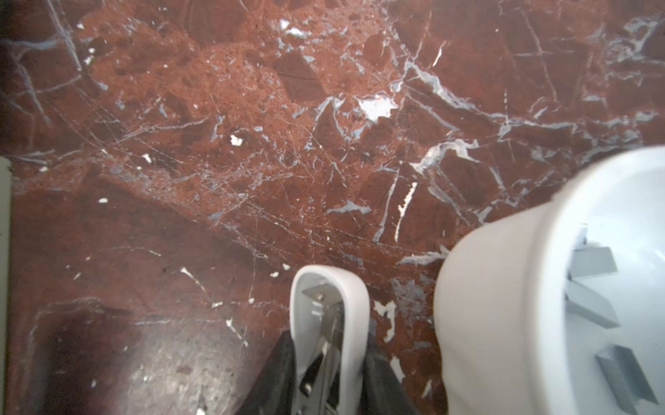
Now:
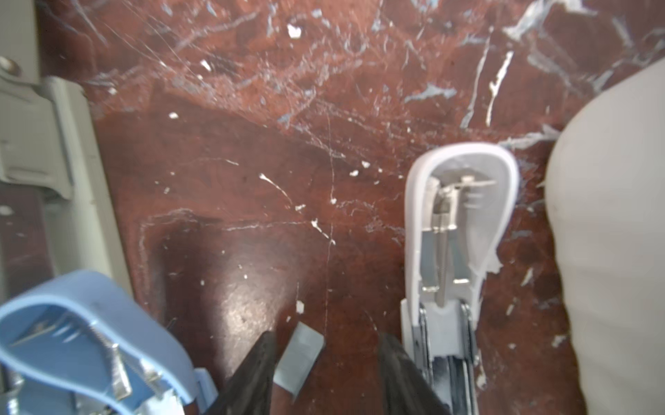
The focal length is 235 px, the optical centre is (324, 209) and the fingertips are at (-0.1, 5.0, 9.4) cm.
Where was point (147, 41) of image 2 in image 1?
[92, 129]
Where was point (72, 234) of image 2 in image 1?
out of view
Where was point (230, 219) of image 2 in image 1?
[141, 313]
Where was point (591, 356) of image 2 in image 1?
out of view
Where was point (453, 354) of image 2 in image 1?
out of view
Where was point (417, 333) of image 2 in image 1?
out of view
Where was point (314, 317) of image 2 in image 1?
out of view
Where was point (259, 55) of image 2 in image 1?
[200, 156]
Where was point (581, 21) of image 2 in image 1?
[468, 166]
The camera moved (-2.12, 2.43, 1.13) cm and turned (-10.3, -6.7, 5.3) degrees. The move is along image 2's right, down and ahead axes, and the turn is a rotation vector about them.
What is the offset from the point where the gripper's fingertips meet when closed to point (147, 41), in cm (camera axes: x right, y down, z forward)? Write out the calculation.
In image 1: (92, 129)
Lens distortion: small
Without the rotation = (92, 129) rotated by (10.3, 6.7, -5.3) degrees = (120, 110)
Disparity in y = 110 - 41 = 69 px
Pixels from centre = 110 - 209 = -99 px
Depth = (focal length × move down - pixels from centre × move ahead) / disparity = (235 × 2.43 - (-99) × 1.13) / 69 = (571.05 - (-111.87)) / 69 = 682.92 / 69 = 9.9 cm
Right of the camera ≈ -7.5 cm
Down from the camera ≈ -6.7 cm
Offset = (right, down, depth) - fingertips = (-7.5, -6.7, 9.9) - (-0.1, 5.0, 9.4) = (-7.4, -11.7, 0.5) cm
Between the fingers? no
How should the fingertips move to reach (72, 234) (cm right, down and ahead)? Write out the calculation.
In image 1: out of view, so can't triangulate
Depth by eye ≈ 9.4 cm
Right of the camera = (x - centre x) × depth / focal length = (72 - 324) × 9.4 / 235 = -10.1 cm
Down from the camera = (y - centre y) × depth / focal length = (234 - 209) × 9.4 / 235 = 1.0 cm
Offset = (right, down, depth) - fingertips = (-10.1, 1.0, 9.4) - (-0.1, 5.0, 9.4) = (-10.0, -4.0, 0.0) cm
Between the fingers? no
